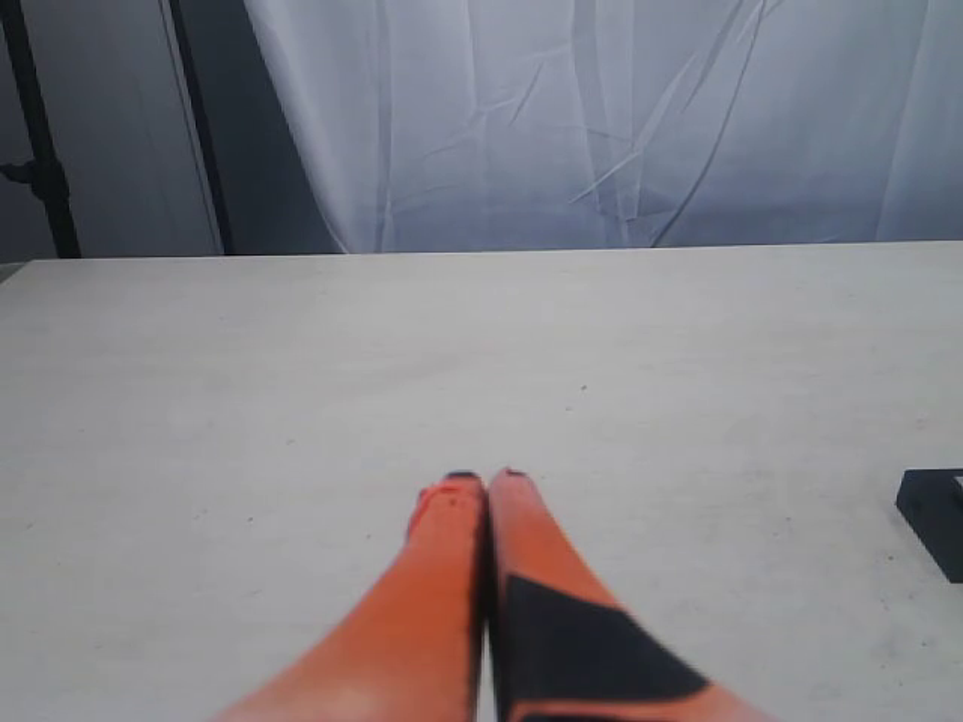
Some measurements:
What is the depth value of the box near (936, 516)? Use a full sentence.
In this image, the depth of the box is roughly 362 mm.
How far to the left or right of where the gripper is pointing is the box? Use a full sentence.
The TCP must translate sideways to align with the box, by 219 mm right.
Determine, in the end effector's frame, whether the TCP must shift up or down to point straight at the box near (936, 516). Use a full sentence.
To aim directly at the box near (936, 516), the end effector must shift, in its own frame, down.
